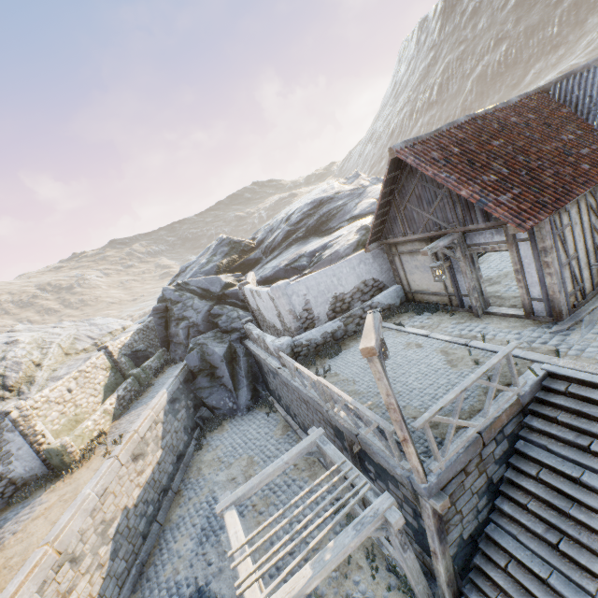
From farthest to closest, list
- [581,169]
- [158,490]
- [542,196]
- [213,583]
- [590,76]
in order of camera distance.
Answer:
[158,490]
[590,76]
[213,583]
[581,169]
[542,196]

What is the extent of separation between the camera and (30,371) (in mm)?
18453

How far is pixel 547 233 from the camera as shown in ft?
24.2

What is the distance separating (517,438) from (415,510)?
2767mm

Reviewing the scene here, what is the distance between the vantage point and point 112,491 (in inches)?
413

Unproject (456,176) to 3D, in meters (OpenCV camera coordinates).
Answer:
(4.23, -3.30, 8.03)

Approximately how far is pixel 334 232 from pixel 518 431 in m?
18.9

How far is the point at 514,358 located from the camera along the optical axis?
24.7 feet

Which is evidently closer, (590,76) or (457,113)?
(590,76)

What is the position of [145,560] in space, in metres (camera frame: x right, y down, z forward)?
(-5.39, 9.15, 10.48)

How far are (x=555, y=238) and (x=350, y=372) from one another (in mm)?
6651

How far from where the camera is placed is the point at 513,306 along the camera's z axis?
9.68 metres

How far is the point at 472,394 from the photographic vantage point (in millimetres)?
6992

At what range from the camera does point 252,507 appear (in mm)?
10742

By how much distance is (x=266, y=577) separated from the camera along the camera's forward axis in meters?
8.36

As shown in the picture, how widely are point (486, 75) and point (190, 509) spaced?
102m

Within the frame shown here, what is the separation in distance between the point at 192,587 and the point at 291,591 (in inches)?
249

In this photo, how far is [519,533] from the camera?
234 inches

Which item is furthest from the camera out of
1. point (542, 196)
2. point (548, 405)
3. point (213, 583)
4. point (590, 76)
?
point (590, 76)

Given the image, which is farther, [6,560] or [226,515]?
[6,560]

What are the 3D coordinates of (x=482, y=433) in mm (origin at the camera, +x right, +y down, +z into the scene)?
(3670, 2680, 5977)

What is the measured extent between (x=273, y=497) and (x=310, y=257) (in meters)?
14.2

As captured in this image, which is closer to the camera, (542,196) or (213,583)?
(542,196)
